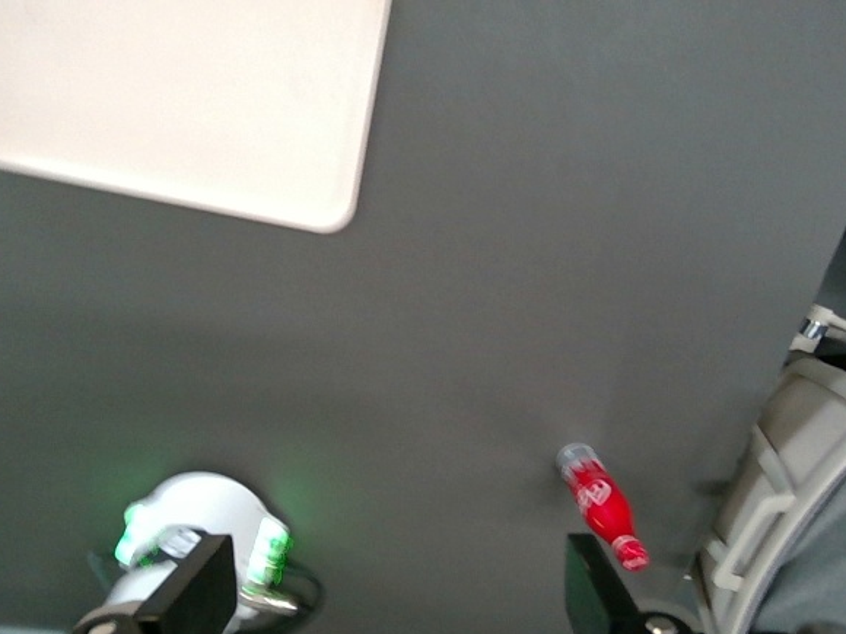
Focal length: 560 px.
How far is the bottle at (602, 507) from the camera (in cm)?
64.7
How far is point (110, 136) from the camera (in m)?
0.521
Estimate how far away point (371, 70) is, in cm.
52.5
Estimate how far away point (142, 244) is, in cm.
56.2
